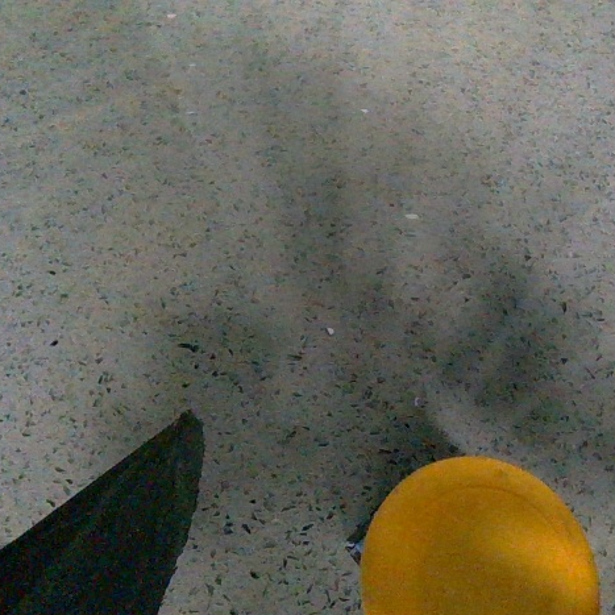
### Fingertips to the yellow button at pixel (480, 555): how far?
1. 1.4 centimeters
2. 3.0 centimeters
2. 3.0 centimeters

